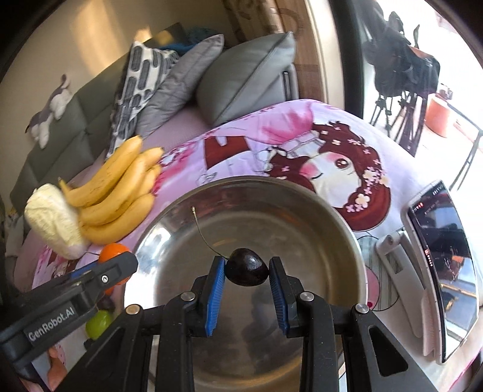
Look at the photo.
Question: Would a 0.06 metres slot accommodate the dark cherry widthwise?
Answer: yes

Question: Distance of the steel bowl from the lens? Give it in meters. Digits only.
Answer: 0.148

